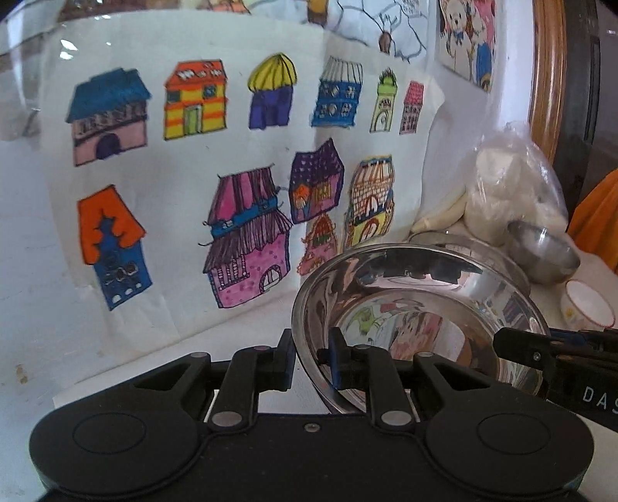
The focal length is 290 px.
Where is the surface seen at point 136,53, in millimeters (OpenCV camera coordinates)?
(-94, -114, 102)

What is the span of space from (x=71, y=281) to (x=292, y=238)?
17.9 centimetres

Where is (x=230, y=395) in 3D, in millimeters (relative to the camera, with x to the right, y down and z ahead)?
(-21, 34, 67)

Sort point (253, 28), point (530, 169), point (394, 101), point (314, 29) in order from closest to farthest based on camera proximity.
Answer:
point (253, 28), point (314, 29), point (394, 101), point (530, 169)

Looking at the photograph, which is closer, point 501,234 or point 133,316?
point 133,316

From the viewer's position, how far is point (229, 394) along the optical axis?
68 mm

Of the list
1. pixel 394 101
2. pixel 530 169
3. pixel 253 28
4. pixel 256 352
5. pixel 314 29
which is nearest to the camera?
pixel 256 352

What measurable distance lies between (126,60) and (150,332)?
0.186 meters

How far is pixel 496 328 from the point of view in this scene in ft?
0.557

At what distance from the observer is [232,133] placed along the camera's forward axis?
0.548ft

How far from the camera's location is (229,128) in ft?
0.539

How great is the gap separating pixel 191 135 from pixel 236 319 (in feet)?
0.489

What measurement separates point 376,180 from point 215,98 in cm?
18.7

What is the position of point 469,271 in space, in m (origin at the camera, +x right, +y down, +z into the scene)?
(0.115, 0.004, 0.188)

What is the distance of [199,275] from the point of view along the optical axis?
20.2 cm

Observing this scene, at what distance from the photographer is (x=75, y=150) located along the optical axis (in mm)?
106

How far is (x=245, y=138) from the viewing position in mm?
176

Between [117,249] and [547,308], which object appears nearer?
[117,249]

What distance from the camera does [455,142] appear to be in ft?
1.223

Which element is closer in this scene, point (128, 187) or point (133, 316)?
point (128, 187)

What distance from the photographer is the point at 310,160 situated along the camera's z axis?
217 mm

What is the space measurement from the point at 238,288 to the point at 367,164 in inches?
6.63

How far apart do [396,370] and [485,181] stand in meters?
0.378
